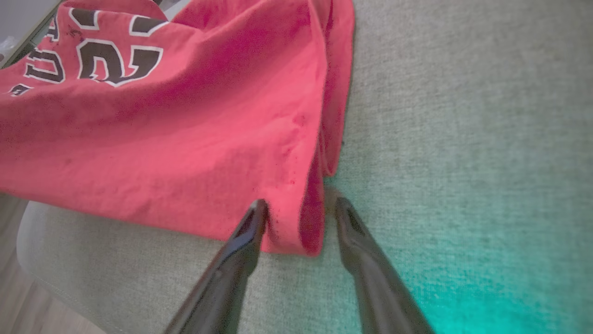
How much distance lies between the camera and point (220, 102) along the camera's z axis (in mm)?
167

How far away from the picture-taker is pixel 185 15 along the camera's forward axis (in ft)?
0.668
